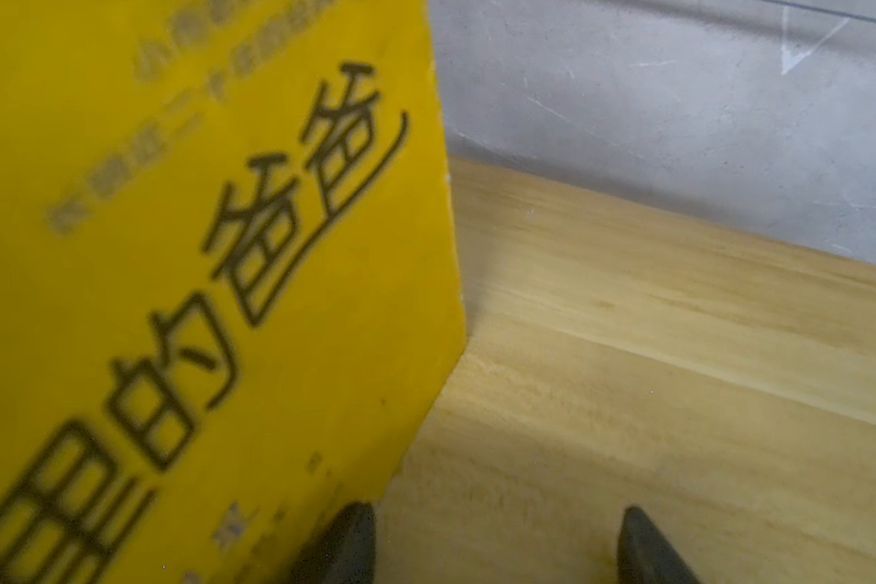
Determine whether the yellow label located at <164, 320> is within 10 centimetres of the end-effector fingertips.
yes
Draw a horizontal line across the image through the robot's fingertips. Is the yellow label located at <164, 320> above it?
yes
